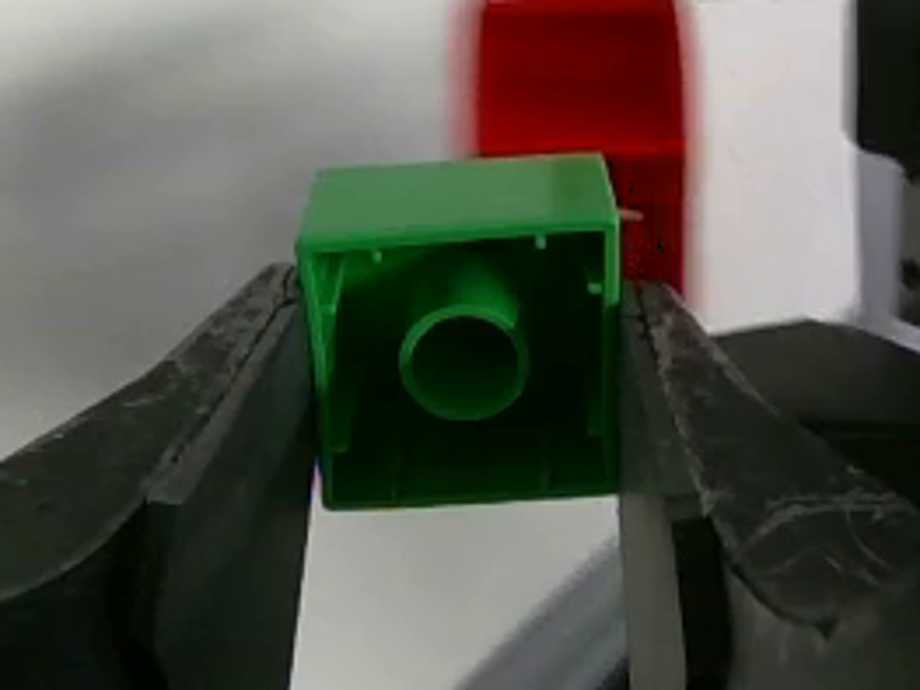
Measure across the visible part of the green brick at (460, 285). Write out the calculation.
Real size: about 3.5 cm
Opposite edges: (454, 161), (471, 504)
Size in pixels = sqrt((471 - 454)^2 + (504 - 161)^2) = 343 px
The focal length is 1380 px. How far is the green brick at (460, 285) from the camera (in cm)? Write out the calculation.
Depth = focal length * real size / size in pixels = 1380 * 3.5 / 343 = 14.1 cm
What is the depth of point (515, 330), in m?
0.132
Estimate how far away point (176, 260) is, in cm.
35.8
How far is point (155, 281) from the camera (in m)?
0.352
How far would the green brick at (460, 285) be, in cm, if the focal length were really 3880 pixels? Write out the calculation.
Depth = focal length * real size / size in pixels = 3880 * 3.5 / 343 = 39.6 cm
